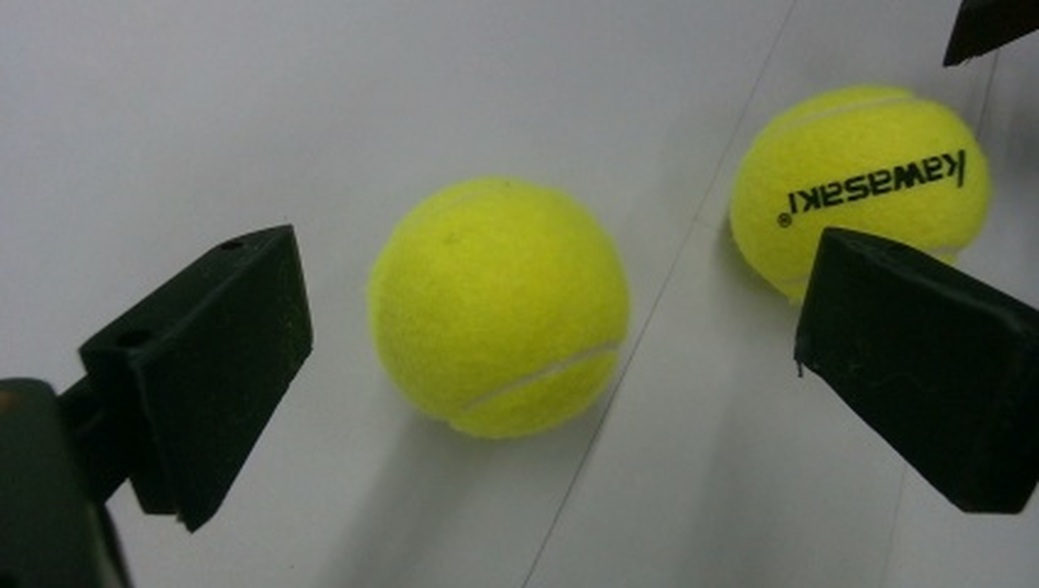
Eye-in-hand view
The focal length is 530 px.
Could a parallel gripper set to 10 centimeters close around the tennis ball seen at 498,285? (Y/N)
Y
